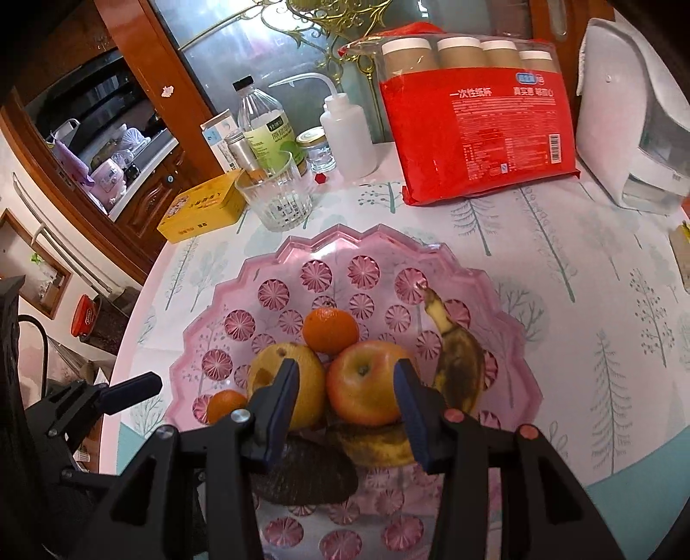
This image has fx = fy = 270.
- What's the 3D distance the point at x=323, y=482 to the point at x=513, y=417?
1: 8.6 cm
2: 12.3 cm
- 2
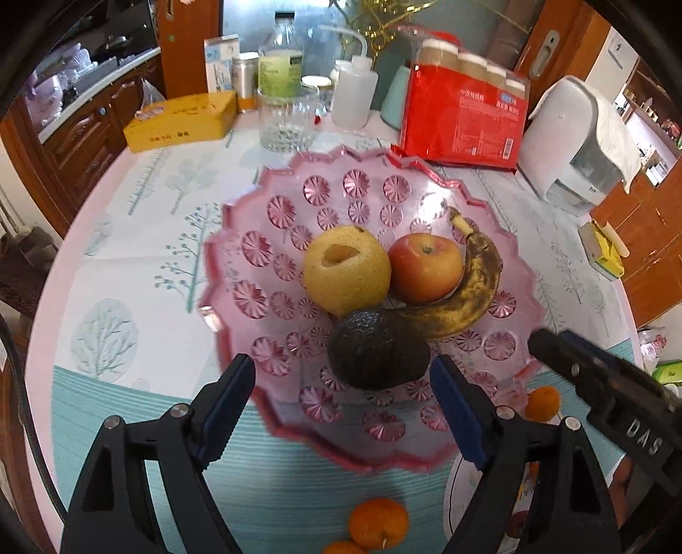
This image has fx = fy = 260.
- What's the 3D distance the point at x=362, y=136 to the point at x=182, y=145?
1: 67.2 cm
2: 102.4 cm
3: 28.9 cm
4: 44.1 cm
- 3
